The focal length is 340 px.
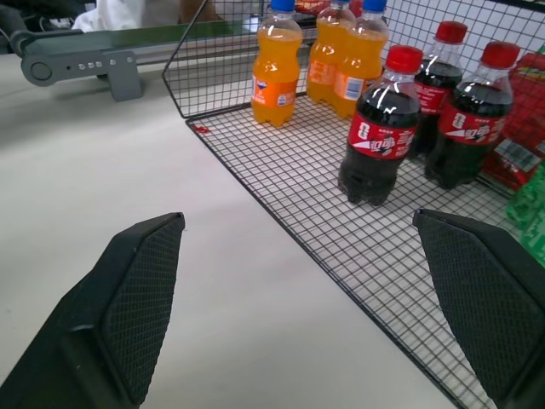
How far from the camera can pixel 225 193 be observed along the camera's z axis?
361mm

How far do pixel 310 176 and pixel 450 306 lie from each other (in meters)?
0.320

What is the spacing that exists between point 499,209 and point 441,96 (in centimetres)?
14.5

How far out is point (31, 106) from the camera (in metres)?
0.470

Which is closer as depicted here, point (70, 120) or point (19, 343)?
point (19, 343)

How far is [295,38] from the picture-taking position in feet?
1.336

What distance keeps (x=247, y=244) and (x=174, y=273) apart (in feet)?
0.725

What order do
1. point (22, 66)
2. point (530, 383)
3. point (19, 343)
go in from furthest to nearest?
1. point (22, 66)
2. point (19, 343)
3. point (530, 383)

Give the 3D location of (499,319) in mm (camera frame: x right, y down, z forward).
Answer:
(46, 24, 67)

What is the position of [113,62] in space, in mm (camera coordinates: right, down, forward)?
(-216, -195, 463)

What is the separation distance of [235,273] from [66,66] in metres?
0.366

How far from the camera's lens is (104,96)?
19.92 inches

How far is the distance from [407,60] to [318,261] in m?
0.189

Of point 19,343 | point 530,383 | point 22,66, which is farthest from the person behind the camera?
point 22,66

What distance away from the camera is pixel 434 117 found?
1.276 feet

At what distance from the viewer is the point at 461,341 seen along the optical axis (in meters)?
0.079

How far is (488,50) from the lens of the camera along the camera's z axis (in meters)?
0.317

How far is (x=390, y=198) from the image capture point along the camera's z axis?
382mm

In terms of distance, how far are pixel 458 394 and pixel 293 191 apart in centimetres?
23.1

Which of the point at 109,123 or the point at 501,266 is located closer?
the point at 501,266

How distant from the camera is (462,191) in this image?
0.401 meters

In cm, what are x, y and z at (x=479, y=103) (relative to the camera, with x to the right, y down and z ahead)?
(20.8, -9.8, 32.9)
